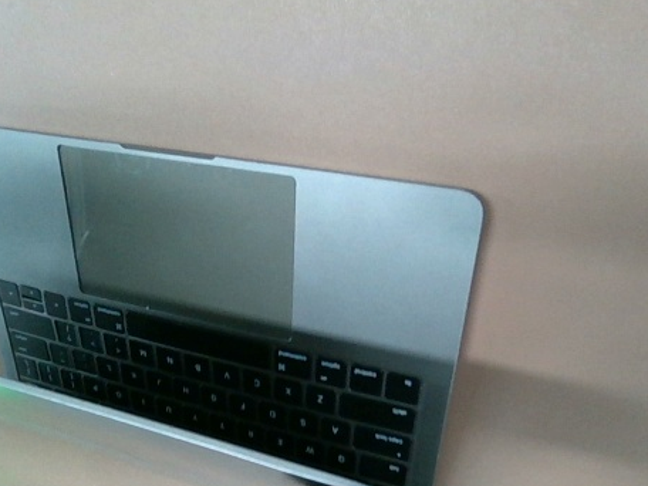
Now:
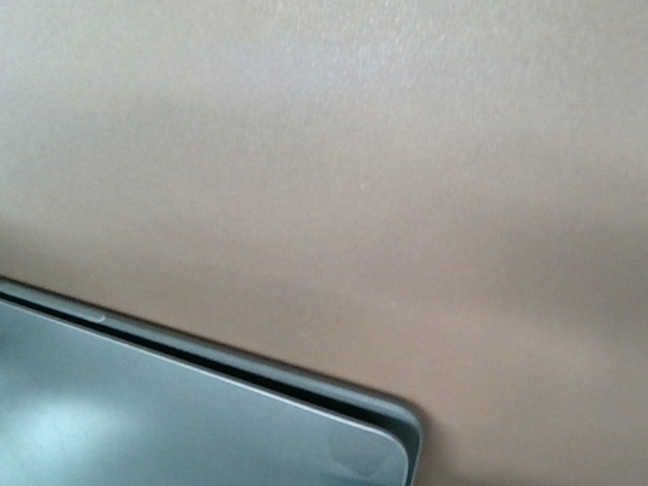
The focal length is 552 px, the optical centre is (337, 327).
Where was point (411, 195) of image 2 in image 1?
[470, 14]
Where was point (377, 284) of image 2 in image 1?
[445, 92]
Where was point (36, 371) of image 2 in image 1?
[159, 214]
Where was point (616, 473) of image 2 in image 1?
[631, 217]
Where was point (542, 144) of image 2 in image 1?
out of view
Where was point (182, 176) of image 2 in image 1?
[283, 25]
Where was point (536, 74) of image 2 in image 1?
out of view
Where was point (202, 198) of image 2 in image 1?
[300, 41]
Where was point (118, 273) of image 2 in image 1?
[228, 118]
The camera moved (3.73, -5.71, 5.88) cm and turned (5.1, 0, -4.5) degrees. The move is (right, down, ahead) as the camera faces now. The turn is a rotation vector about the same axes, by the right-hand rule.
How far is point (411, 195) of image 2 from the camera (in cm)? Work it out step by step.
Same point in image 1: (470, 14)
Lens distortion: small
With the camera's turn undone = (470, 14) rotated by (-5.1, 0, 4.5) degrees = (485, 87)
Parallax in y = 87 - 195 = -108 px
Pixels from centre = 87 - 327 = -240 px
Depth = (focal length * move down - pixels from centre * move ahead) / parallax = (552 * (-5.71) - (-240) * 5.88) / (-108) = (-3151.92 - (-1411.2)) / (-108) = -1740.72 / (-108) = 16.1 cm
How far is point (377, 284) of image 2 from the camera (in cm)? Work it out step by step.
Same point in image 1: (445, 92)
Lens distortion: small
With the camera's turn undone = (445, 92) rotated by (-5.1, 0, 4.5) degrees = (457, 157)
Parallax in y = 157 - 284 = -127 px
Pixels from centre = 157 - 327 = -170 px
Depth = (focal length * move down - pixels from centre * move ahead) / parallax = (552 * (-5.71) - (-170) * 5.88) / (-127) = (-3151.92 - (-999.6)) / (-127) = -2152.32 / (-127) = 16.9 cm
